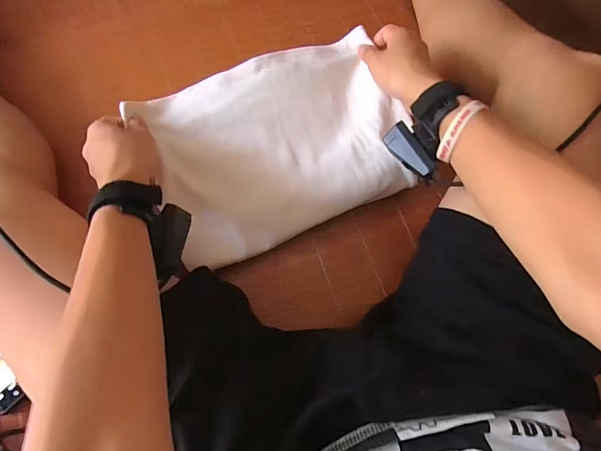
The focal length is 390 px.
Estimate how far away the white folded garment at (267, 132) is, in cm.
48.2
